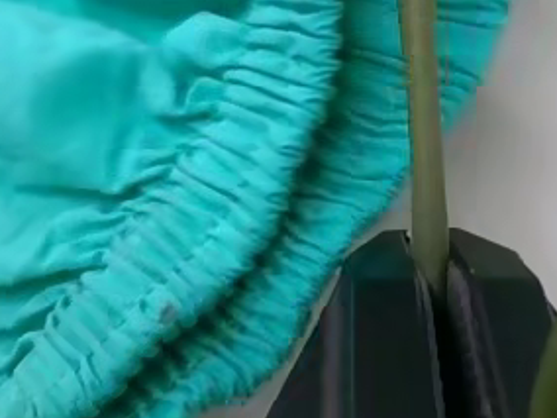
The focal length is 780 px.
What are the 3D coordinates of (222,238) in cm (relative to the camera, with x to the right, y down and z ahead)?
(-0.6, 0.3, 9.2)

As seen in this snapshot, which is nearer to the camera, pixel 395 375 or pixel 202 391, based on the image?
pixel 395 375

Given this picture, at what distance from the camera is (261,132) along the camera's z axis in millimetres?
89

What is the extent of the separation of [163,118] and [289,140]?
18mm

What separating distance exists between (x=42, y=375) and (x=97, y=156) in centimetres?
3.1

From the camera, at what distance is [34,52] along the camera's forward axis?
4.25 inches

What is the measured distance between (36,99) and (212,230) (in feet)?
0.11

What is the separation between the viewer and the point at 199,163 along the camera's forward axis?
93mm

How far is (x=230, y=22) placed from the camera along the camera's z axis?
95mm

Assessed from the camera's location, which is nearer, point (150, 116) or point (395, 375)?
point (395, 375)

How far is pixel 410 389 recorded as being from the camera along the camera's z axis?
0.213 ft

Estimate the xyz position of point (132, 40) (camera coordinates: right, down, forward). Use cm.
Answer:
(-1.9, -2.2, 10.1)

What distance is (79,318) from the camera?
9.0 centimetres

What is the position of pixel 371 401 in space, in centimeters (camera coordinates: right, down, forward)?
(0.8, 1.6, 6.4)

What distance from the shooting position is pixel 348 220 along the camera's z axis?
0.10m

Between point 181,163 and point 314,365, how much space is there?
0.115 feet

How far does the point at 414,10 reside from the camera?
3.18 inches

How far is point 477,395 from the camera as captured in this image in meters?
0.07

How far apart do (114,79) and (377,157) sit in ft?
0.12

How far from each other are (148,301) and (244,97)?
26 millimetres
